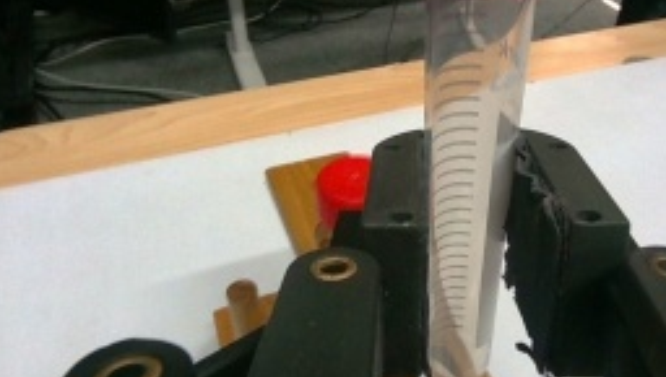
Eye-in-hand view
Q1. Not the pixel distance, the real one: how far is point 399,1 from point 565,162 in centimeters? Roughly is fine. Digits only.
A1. 216

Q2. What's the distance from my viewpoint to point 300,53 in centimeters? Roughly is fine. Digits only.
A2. 181

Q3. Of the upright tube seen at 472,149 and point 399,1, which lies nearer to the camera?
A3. upright tube seen at 472,149

